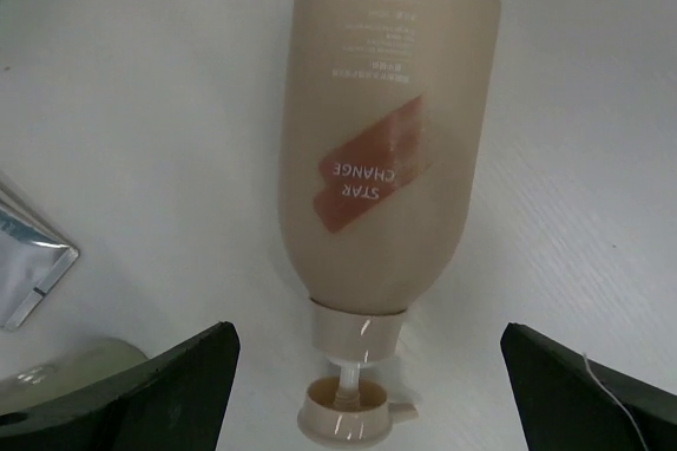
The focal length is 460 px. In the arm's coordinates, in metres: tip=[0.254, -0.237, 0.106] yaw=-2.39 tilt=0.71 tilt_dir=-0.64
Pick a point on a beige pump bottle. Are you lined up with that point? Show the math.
Beige pump bottle: at (386, 91)
Going straight down, the gripper lands at: (392, 304)
Offset right in the picture ~ -0.001 m
Offset up in the picture ~ 0.085 m
Picture right, in the arm's axes = (cos(yaw), sin(yaw)) = (cos(-2.39), sin(-2.39)) = (-0.731, -0.683)
Picture up, in the arm's axes = (-sin(yaw), cos(yaw)) = (0.683, -0.731)
Move = offset right * picture right + offset up * picture up = -0.001 * (-0.731, -0.683) + 0.085 * (0.683, -0.731) = (0.059, -0.061) m
Goal = tip + move = (0.254, -0.237) + (0.059, -0.061) = (0.313, -0.298) m
Distance to move = sqrt(0.059**2 + (-0.061)**2) = 0.085 m
Lined up (within 0.02 m)? 0.085 >= 0.02, so no
